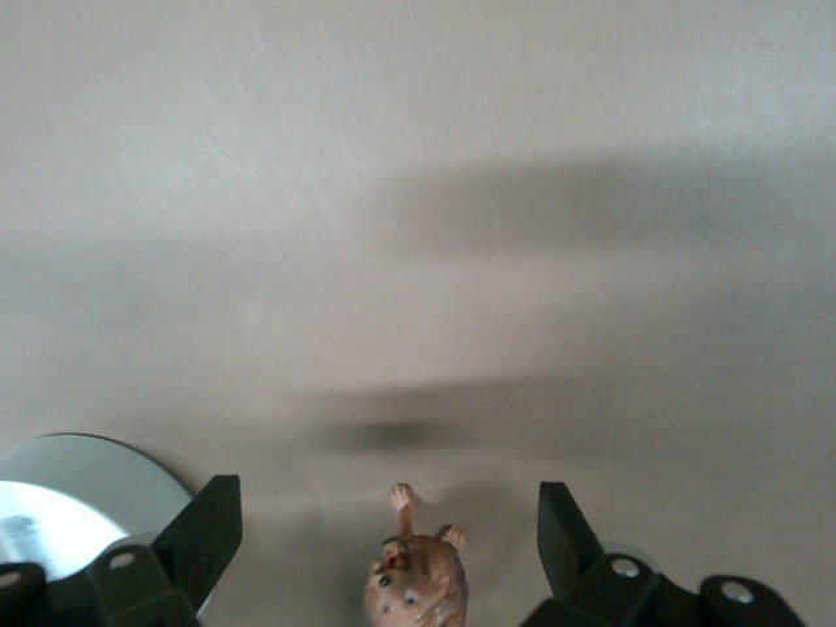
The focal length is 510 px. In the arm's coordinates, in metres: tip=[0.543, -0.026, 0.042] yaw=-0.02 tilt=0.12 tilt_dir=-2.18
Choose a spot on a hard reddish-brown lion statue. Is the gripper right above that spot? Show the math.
Hard reddish-brown lion statue: pixel (418, 575)
Going straight down, the gripper lands at: (404, 447)
Error right in the picture ≈ 0.010 m
Error up in the picture ≈ -0.013 m
Picture right, in the arm's axes = (cos(yaw), sin(yaw)) = (cos(-0.02), sin(-0.02)) = (1.000, -0.020)
Picture up, in the arm's axes = (-sin(yaw), cos(yaw)) = (0.020, 1.000)
Move = error right × picture right + error up × picture up = 0.010 × (1.000, -0.020) + (-0.013) × (0.020, 1.000) = (0.010, -0.013) m
Goal = tip + move = (0.543, -0.026) + (0.010, -0.013) = (0.553, -0.039) m
Distance to move = √(0.010² + (-0.013)²) = 0.016 m
Lined up (within 0.02 m)? 0.016 < 0.02, so yes
